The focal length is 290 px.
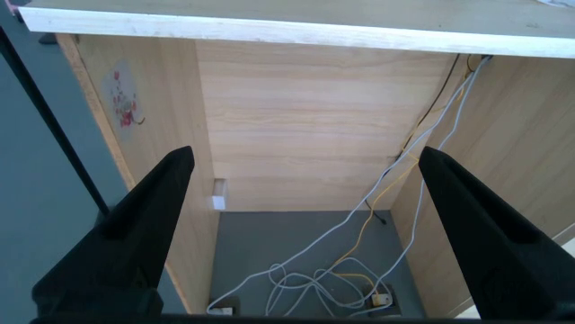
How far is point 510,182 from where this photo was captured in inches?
30.20

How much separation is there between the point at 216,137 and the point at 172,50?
0.430m

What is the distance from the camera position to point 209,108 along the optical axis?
36.13 inches

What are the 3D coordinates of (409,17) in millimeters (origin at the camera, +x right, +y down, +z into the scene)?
(110, -144, 277)

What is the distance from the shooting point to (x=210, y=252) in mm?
1109

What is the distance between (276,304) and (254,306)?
7.7cm

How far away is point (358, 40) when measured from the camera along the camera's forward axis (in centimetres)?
25.6

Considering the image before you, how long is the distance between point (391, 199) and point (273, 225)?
0.518 metres

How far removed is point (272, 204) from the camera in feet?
4.289

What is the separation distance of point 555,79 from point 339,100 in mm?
504

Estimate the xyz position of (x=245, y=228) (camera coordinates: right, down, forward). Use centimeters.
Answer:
(-17.8, 22.0, 127.9)

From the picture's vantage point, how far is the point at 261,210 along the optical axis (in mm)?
1328

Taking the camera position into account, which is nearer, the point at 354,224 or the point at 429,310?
the point at 429,310

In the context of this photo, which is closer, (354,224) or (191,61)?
(191,61)

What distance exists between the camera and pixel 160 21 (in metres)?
0.234

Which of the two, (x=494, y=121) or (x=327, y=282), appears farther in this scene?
(x=327, y=282)

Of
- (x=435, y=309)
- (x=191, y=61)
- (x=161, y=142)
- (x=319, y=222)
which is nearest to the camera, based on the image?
(x=161, y=142)

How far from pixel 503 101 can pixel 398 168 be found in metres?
0.453

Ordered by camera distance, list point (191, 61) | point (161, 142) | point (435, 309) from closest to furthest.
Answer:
point (161, 142), point (191, 61), point (435, 309)

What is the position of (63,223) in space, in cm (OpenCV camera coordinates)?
(-91.8, 19.1, 125.1)

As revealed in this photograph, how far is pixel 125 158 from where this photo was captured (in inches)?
14.53

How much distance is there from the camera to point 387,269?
121.9 cm

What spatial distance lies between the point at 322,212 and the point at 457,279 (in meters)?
0.562
